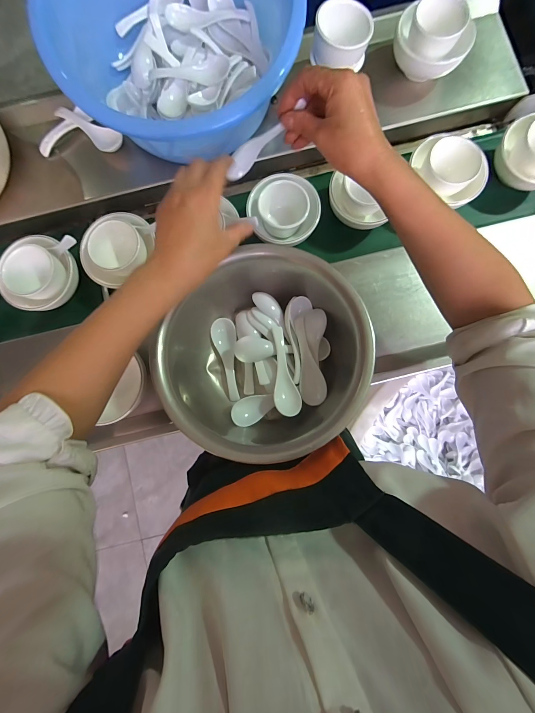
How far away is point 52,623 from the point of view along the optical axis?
156 millimetres

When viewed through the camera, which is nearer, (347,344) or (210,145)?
(347,344)

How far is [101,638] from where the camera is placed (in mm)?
185

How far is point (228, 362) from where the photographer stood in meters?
0.40

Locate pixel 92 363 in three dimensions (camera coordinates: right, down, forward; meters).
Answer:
(-0.156, 0.006, 0.246)

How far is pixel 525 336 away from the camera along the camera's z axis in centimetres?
24.2

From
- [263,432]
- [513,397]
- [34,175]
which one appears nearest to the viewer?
[513,397]

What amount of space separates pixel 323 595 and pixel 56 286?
51.3 centimetres

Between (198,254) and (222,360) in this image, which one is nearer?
(198,254)

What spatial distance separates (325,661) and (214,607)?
66mm

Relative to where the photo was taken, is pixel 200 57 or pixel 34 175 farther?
pixel 34 175

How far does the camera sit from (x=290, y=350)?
0.39m

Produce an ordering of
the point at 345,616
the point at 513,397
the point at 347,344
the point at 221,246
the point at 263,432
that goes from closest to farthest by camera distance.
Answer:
the point at 345,616, the point at 513,397, the point at 221,246, the point at 347,344, the point at 263,432

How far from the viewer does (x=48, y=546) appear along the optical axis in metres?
0.18

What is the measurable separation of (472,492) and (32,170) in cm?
72.4

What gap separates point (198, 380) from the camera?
377 mm

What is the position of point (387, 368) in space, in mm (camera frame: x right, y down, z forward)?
(182, 17, 417)

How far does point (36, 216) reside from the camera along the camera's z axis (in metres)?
0.46

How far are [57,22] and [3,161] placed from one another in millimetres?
203

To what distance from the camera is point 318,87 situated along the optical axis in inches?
10.16

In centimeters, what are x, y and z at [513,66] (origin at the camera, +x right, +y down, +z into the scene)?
(39.9, -47.1, 45.0)

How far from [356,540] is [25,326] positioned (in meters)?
0.61

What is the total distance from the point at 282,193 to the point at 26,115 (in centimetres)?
44.9
